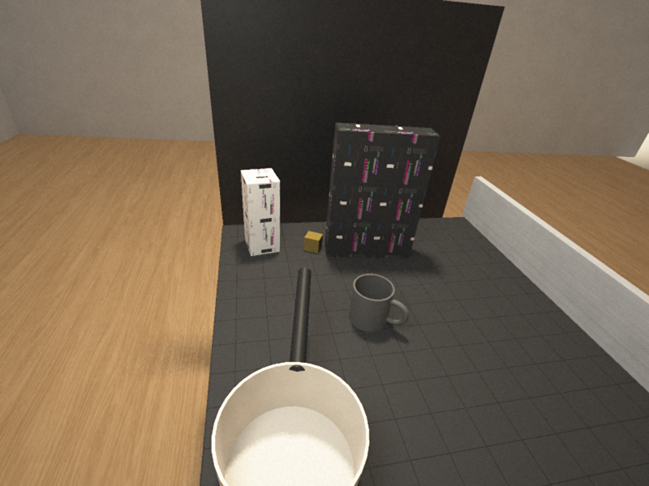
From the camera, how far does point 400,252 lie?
82.8cm

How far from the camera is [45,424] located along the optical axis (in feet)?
3.970

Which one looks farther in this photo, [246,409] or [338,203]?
[338,203]

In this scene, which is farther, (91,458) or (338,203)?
(91,458)

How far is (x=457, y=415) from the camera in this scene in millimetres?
512

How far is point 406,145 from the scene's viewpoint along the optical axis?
0.684 meters

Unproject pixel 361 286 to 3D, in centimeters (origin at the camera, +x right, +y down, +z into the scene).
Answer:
(7.0, 8.2, 66.3)

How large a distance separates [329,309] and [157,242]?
5.952 feet

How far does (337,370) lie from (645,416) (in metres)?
0.474

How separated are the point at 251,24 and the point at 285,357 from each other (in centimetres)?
72.2

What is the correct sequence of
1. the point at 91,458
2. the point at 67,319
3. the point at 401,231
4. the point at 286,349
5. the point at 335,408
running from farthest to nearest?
the point at 67,319 → the point at 91,458 → the point at 401,231 → the point at 286,349 → the point at 335,408

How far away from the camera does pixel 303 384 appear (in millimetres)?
474

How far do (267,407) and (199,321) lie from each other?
4.184 ft

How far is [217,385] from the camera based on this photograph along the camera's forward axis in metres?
0.525

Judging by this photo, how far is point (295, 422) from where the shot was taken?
482 mm

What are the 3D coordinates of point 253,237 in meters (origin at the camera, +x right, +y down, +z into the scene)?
(-0.158, -0.012, 0.777)

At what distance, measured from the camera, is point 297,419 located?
48.6 cm
